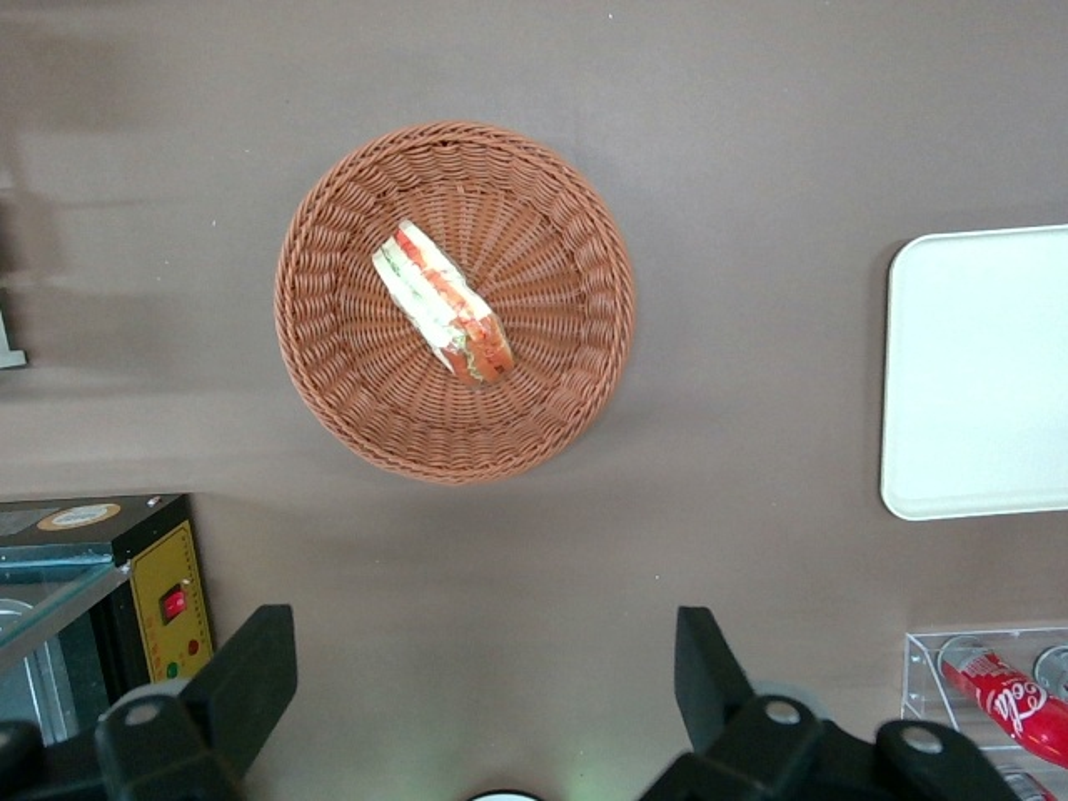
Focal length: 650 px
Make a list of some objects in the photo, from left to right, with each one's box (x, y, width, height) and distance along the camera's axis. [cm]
- brown wicker basket: [275, 122, 359, 362], 55.6 cm
- wrapped sandwich: [372, 220, 142, 165], 45.8 cm
- white tray: [881, 225, 187, 296], 59.5 cm
- clear plastic container: [901, 627, 167, 174], 65.6 cm
- red soda bottle: [938, 636, 130, 132], 53.7 cm

